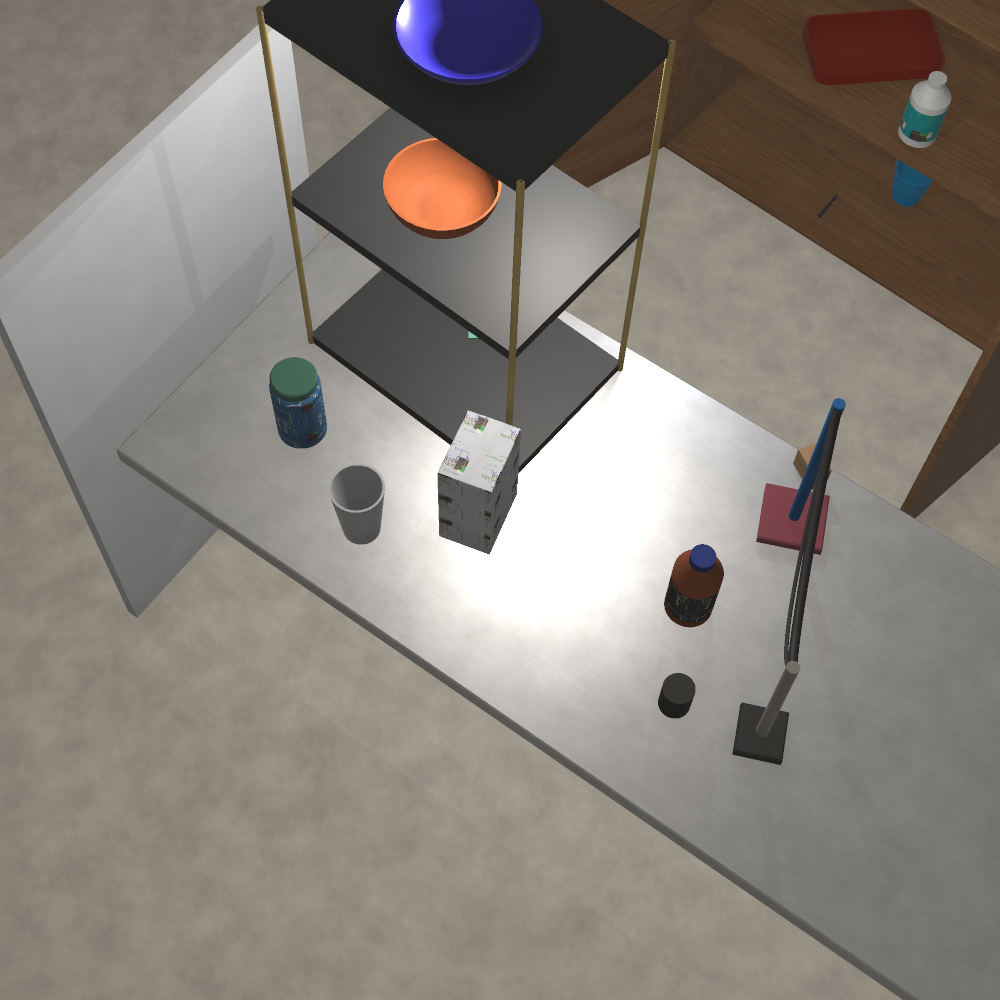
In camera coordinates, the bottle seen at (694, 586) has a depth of 179 cm.
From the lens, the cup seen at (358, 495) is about 191 cm away.
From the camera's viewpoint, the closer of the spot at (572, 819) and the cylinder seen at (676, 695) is the cylinder seen at (676, 695).
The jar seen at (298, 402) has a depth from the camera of 189 cm.
